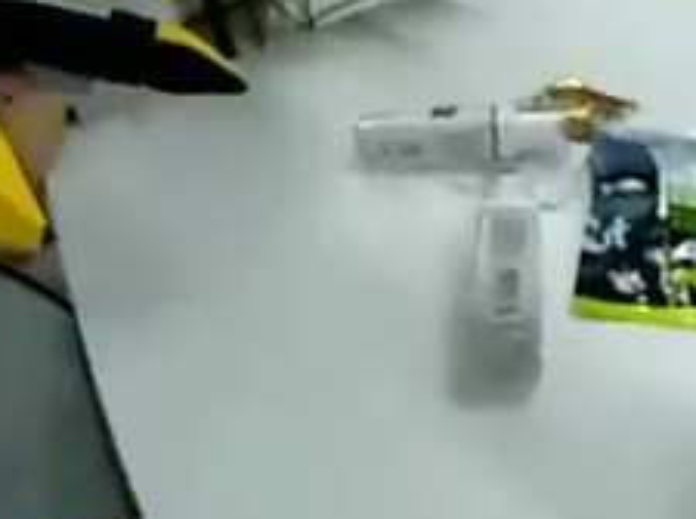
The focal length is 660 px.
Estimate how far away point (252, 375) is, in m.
0.283
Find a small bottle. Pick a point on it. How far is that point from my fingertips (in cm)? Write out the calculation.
Where the fingertips would meet: at (500, 516), depth ≈ 12.8 cm
Small bottle: at (453, 137), depth ≈ 37.3 cm
Ahead = object depth - fingertip depth = 37.3 - 12.8 = 24.5 cm
Right of the fingertips ≈ -0.7 cm
Down from the fingertips ≈ -11.9 cm
Total distance = √(ahead² + right² + down²) = √(24.5² + (-0.7)² + (-11.9)²) = 27.2 cm
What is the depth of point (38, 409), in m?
0.262
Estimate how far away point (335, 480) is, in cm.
23.8
